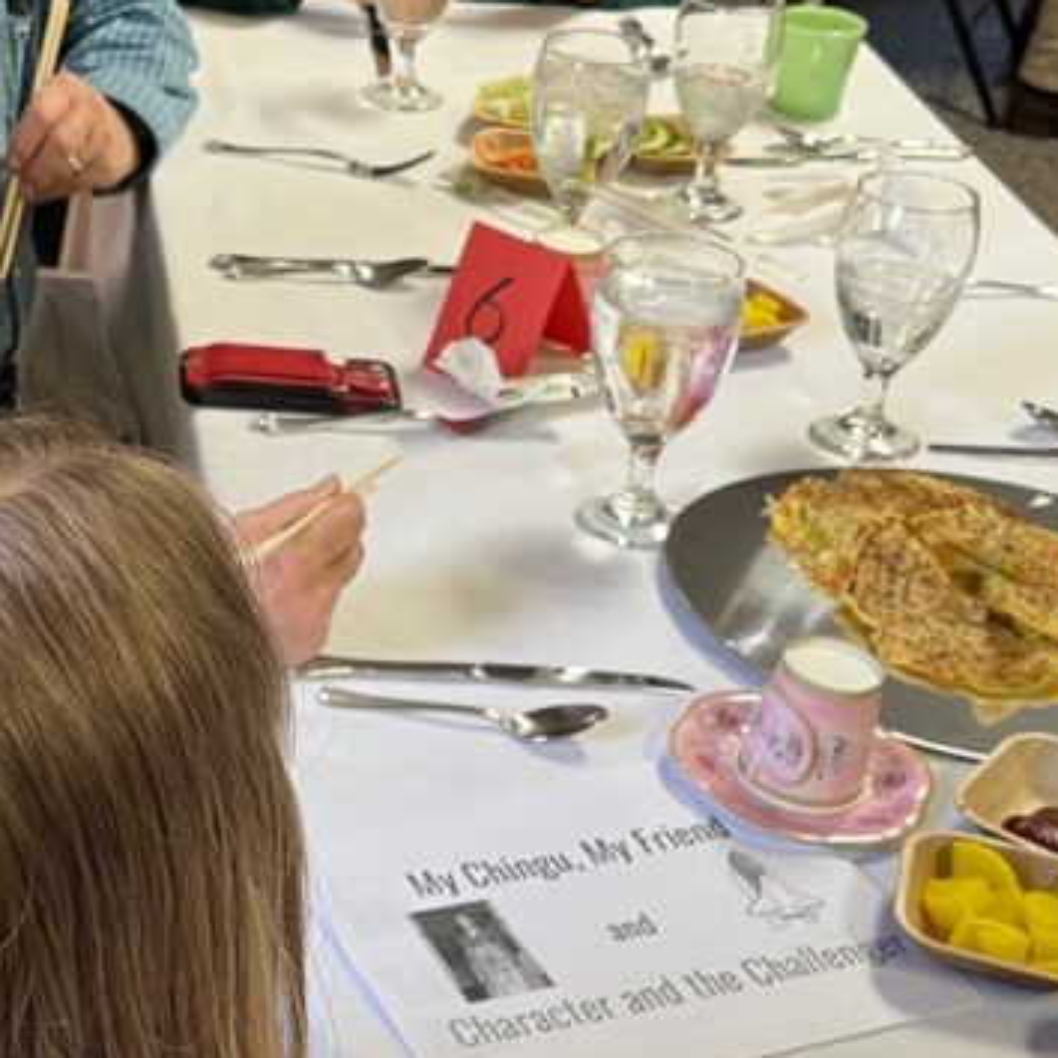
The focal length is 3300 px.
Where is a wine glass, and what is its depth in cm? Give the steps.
Location: (661, 360)
Endpoints: (620, 548), (685, 231)
Size in the image = √((685 - 620)² + (548 - 231)²) = 324 px
Physical size ≈ 16.5 cm
Distance = focal length · physical size / size in the image = 3300 · 16.5 / 324 = 168.1 cm
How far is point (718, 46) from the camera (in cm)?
219.7
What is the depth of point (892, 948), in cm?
141.4
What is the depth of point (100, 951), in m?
0.955
